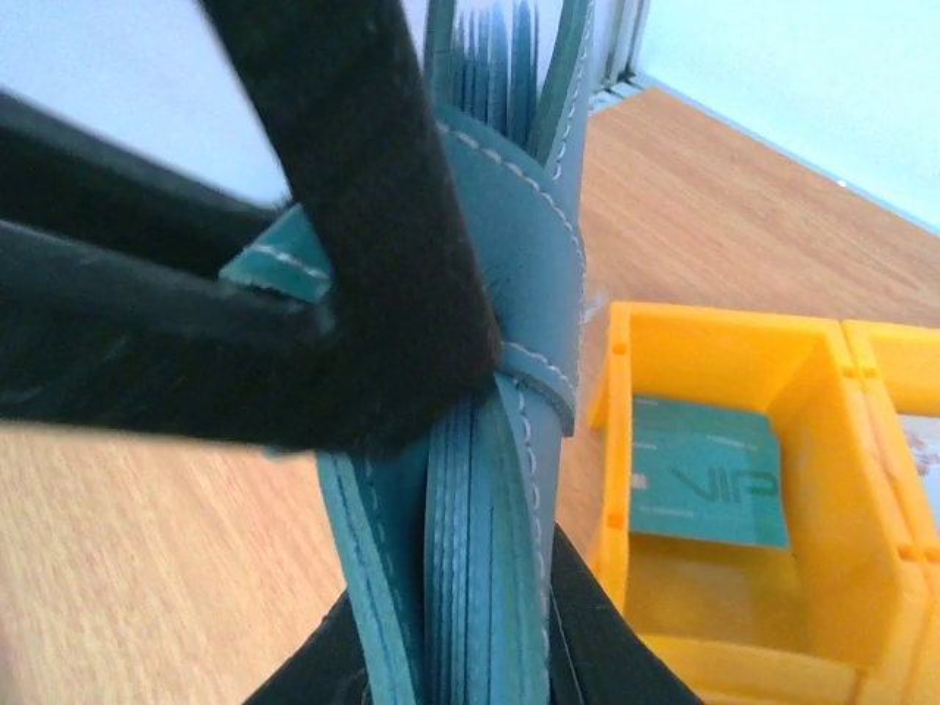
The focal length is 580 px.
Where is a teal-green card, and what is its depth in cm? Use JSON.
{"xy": [707, 461], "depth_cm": 31.1}
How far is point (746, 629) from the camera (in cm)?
27.5
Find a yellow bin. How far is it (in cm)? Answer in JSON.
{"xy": [817, 623], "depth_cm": 26.8}
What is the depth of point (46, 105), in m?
0.349
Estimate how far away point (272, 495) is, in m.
0.323
